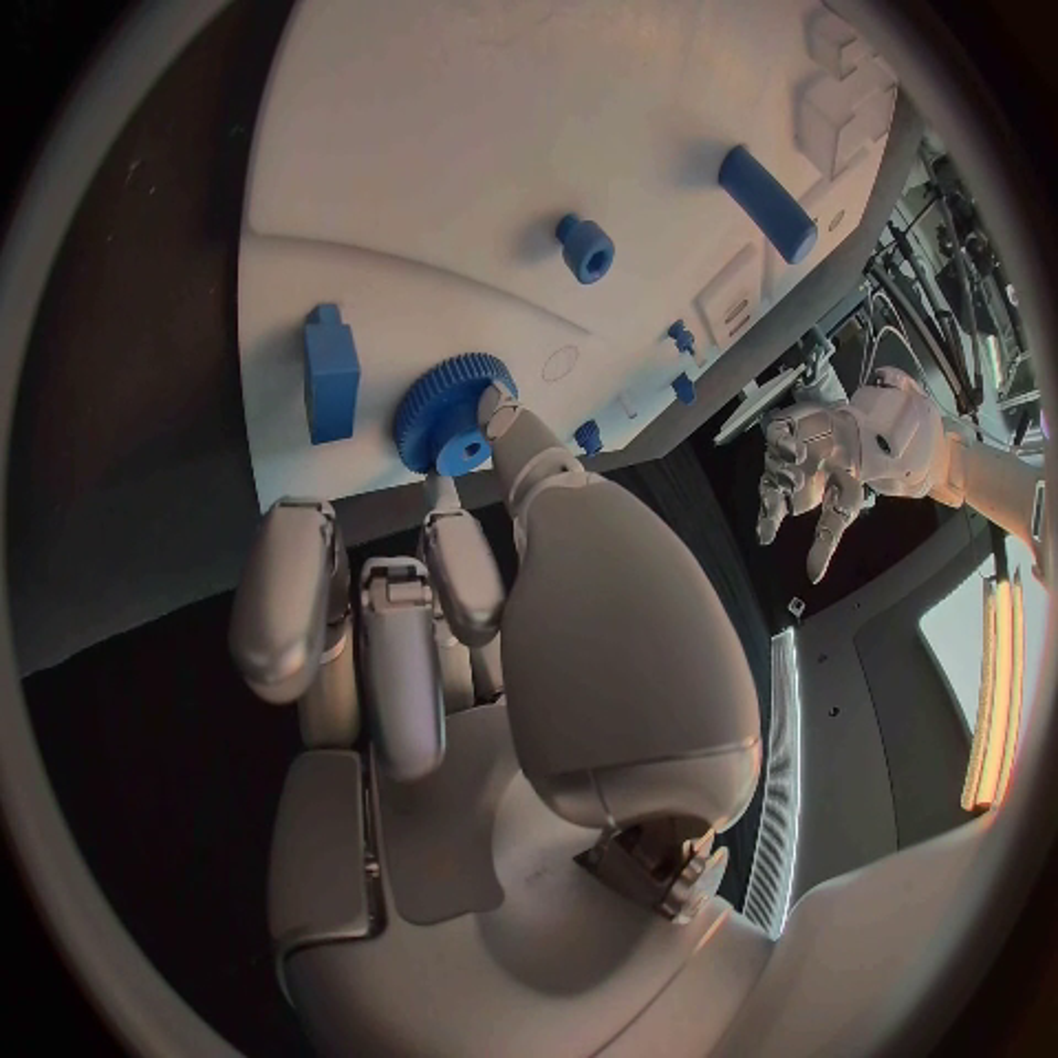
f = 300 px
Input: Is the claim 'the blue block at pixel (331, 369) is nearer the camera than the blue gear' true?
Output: yes
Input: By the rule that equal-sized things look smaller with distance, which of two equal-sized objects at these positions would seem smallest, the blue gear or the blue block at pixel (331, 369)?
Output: the blue gear
